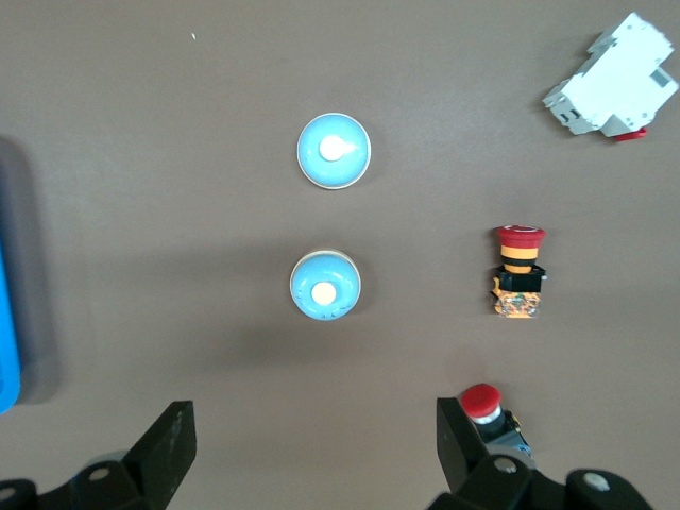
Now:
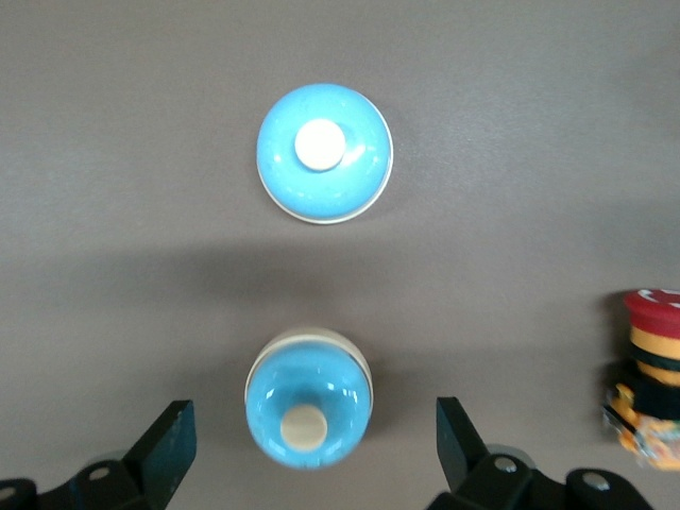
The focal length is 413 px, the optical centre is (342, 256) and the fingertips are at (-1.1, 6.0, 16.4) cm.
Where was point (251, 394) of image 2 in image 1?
[294, 282]
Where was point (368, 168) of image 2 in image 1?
[357, 159]
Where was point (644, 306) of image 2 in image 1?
[507, 233]
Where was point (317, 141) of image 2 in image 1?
[330, 146]
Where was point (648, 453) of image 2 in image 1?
[505, 310]
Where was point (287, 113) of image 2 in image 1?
[315, 131]
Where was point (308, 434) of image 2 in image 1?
[326, 298]
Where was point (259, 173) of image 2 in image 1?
[299, 161]
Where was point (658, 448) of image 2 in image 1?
[509, 307]
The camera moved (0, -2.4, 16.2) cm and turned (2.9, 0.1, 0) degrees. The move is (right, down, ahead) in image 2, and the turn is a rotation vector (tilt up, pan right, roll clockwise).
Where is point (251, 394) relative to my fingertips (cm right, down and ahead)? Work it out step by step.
Match in image 1: (294, 282)
Lens distortion: small
Without the rotation = (294, 282) rotated by (-2.9, -0.1, 0) degrees = (293, 303)
Disparity in y = 303 − 394 = -91 px
Pixels from centre = 303 − 256 = 47 px
Depth = (focal length × move down − pixels from centre × move ahead) ÷ disparity = (413 × (-2.4) − 47 × 16.2) ÷ (-91) = (-991.2 − 761.4) ÷ (-91) = -1752.6 ÷ (-91) = 19.3 cm
Right of the camera = (x − centre x) × depth ÷ focal length = (251 − 342) × 19.3 ÷ 413 = -4.3 cm
Down from the camera = (y − centre y) × depth ÷ focal length = (394 − 256) × 19.3 ÷ 413 = 6.4 cm
Offset = (right, down, depth) − fingertips = (-4.3, 6.4, 19.3) − (-1.1, 6.0, 16.4) = (-3.2, 0.4, 2.9) cm
Is that point where the fingertips would close? no
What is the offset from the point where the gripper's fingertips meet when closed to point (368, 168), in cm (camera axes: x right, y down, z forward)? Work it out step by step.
Match in image 1: (357, 159)
Lens distortion: small
Without the rotation = (357, 159) rotated by (-2.9, -0.1, 0) degrees = (356, 181)
Disparity in y = 181 − 168 = 13 px
Pixels from centre = 181 − 256 = -75 px
Depth = (focal length × move down − pixels from centre × move ahead) ÷ disparity = (413 × (-2.4) − (-75) × 16.2) ÷ 13 = (-991.2 − (-1215)) ÷ 13 = 223.8 ÷ 13 = 17.2 cm
Right of the camera = (x − centre x) × depth ÷ focal length = (368 − 342) × 17.2 ÷ 413 = 1.1 cm
Down from the camera = (y − centre y) × depth ÷ focal length = (168 − 256) × 17.2 ÷ 413 = -3.7 cm
Offset = (right, down, depth) − fingertips = (1.1, -3.7, 17.2) − (-1.1, 6.0, 16.4) = (2.2, -9.7, 0.8) cm
Is that point where the fingertips would close? no
